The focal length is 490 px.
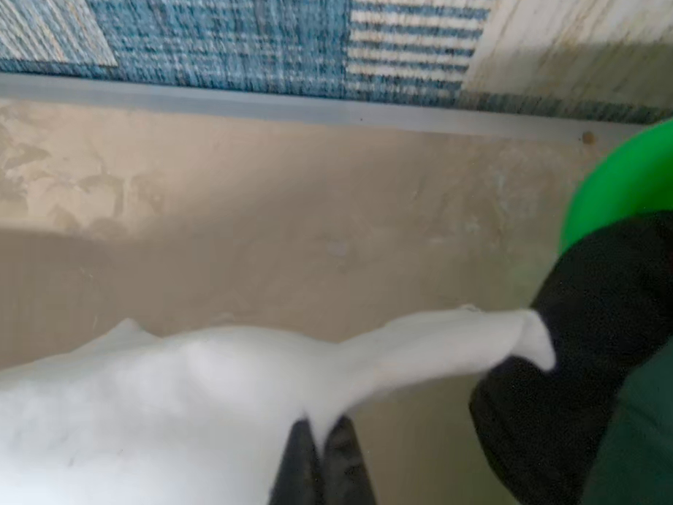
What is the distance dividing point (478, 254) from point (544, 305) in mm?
108

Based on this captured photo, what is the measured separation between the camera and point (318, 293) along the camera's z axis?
24.9 cm

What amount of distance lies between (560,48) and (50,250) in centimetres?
28.2

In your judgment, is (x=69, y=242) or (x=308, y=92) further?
(x=308, y=92)

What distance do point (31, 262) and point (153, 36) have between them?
0.131 m

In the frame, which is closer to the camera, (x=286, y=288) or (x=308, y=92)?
(x=286, y=288)

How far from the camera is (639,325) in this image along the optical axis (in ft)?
0.468

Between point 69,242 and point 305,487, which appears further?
point 69,242

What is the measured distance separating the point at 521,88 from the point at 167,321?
23.0cm

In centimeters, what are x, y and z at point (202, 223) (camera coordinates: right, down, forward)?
(-7.0, -1.5, 25.6)

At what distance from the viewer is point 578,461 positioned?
0.128m

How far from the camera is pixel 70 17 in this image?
254mm

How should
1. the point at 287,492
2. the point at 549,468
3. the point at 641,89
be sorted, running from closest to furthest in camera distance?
1. the point at 287,492
2. the point at 549,468
3. the point at 641,89

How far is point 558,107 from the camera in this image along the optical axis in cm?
29.6

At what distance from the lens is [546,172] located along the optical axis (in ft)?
0.882

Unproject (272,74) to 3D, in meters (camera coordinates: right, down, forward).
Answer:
(-0.039, -0.102, 0.289)

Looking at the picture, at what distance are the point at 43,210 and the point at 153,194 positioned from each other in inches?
2.29

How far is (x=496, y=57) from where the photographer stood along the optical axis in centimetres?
26.2

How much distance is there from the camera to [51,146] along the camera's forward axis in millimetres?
265

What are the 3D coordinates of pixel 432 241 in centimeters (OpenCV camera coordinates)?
(4.9, -0.7, 25.7)

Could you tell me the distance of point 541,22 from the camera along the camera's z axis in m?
0.236

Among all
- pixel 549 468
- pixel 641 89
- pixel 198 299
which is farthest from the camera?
pixel 641 89

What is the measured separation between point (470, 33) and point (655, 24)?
0.086 meters
